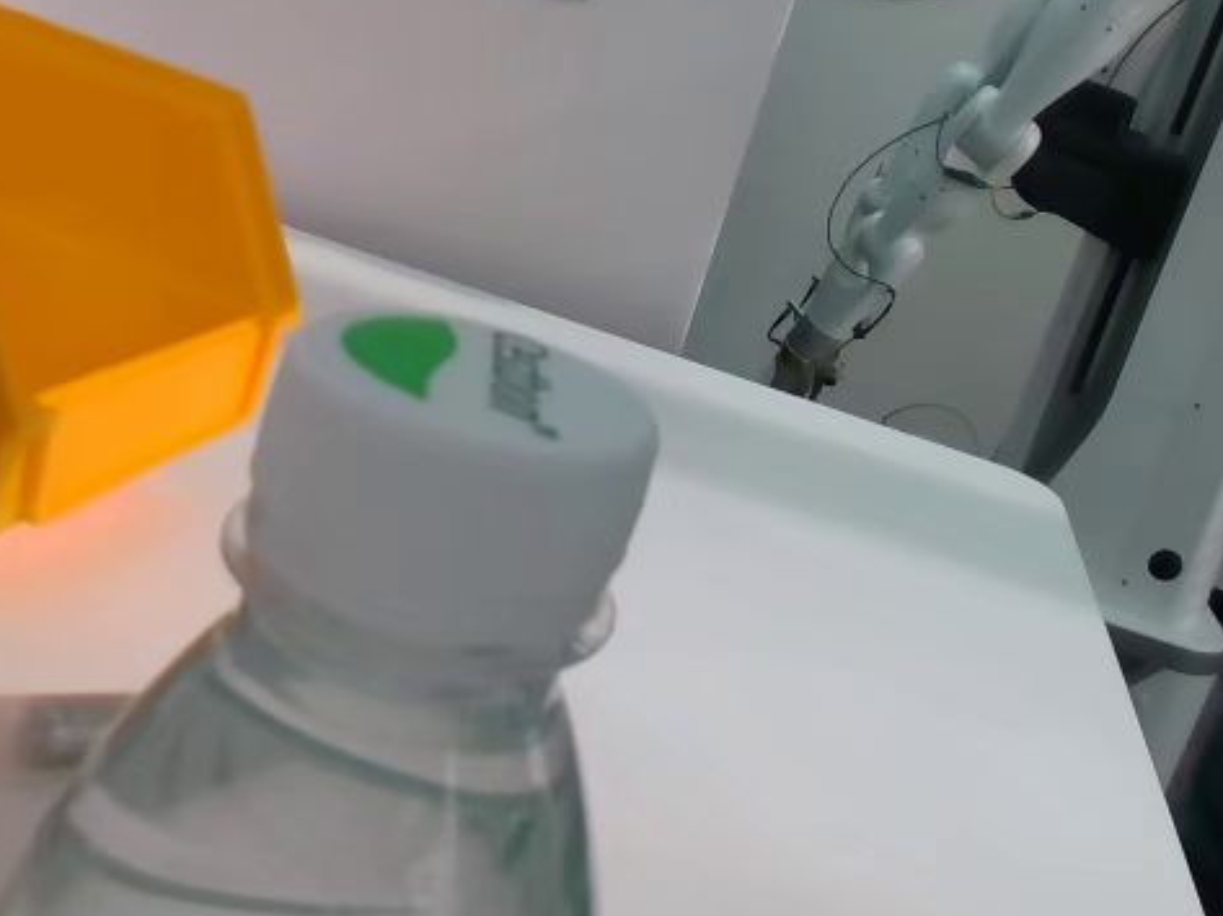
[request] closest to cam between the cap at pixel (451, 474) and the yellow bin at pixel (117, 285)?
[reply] the cap
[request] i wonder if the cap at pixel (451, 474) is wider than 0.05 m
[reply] no
